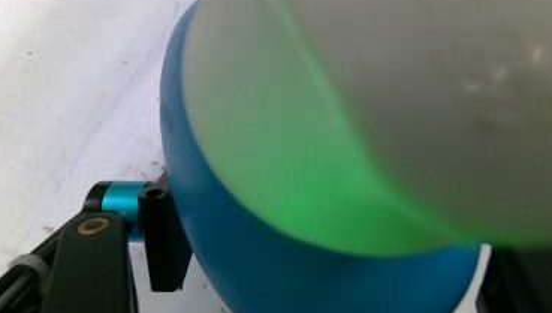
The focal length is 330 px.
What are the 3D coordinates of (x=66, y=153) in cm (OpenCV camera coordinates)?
(-14.3, -0.2, 21.5)

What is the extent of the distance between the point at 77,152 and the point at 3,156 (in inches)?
1.95

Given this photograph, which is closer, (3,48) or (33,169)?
(33,169)

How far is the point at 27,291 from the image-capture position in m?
0.065

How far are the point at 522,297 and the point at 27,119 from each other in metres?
0.275

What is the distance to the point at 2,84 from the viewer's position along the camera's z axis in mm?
225

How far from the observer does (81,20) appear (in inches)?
9.45

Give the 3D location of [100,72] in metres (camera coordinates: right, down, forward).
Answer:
(-0.127, -0.061, 0.230)

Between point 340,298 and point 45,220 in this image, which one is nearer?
point 340,298

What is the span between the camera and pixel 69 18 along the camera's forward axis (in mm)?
240

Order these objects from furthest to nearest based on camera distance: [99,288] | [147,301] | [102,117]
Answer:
1. [102,117]
2. [147,301]
3. [99,288]

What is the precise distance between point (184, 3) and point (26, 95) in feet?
0.437

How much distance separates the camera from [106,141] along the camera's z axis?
218mm

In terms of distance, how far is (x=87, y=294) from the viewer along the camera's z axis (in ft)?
0.175

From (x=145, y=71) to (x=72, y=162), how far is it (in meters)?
0.081

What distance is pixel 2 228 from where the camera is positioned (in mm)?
201

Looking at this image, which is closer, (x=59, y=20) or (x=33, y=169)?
(x=33, y=169)

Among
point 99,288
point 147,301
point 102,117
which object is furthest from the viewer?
point 102,117

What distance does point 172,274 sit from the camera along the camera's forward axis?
0.093 meters

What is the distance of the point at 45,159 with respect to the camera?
0.213 m

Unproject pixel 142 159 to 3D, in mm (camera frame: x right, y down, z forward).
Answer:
(-90, 2, 216)

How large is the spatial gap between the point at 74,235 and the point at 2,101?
0.223m

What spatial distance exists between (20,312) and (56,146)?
18.4cm
